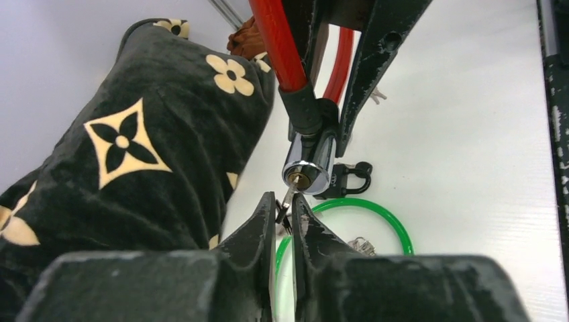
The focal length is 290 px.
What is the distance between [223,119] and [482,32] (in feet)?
1.49

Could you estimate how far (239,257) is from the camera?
0.07 meters

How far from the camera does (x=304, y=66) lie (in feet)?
0.47

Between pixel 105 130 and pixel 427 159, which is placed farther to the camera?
pixel 105 130

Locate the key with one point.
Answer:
[287,197]

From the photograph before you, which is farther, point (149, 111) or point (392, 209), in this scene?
point (149, 111)

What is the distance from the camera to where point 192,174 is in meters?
0.51

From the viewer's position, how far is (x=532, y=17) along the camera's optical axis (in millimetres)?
408

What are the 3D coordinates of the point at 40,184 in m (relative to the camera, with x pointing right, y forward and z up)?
(-0.390, 0.450, -0.036)

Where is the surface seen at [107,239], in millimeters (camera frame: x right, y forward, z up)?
(-272, 430, -117)

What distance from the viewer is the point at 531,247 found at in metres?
0.31

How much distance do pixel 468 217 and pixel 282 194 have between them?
0.944 ft

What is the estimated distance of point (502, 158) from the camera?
355 mm

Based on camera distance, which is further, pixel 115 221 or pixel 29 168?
pixel 29 168

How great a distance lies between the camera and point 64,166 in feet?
1.48

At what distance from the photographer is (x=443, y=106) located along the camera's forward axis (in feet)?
1.39

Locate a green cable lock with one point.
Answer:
[376,210]

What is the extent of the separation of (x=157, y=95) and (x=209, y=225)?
0.25 m

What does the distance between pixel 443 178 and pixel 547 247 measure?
0.12 m
